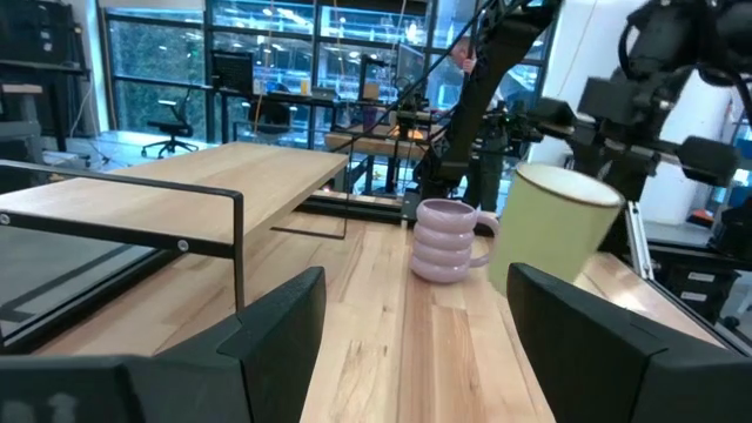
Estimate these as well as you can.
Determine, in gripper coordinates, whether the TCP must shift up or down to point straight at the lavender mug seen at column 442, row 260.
down
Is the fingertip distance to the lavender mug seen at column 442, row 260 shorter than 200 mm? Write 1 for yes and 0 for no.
0
